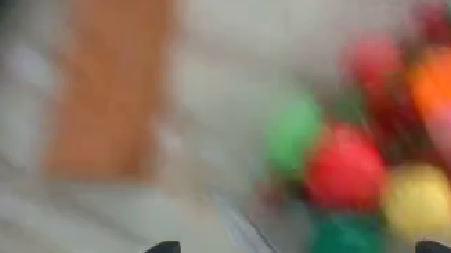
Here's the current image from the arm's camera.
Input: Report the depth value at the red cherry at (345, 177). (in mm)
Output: Its depth is about 308 mm.
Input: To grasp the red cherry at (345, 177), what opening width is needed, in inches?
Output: Somewhere near 2.1 in.
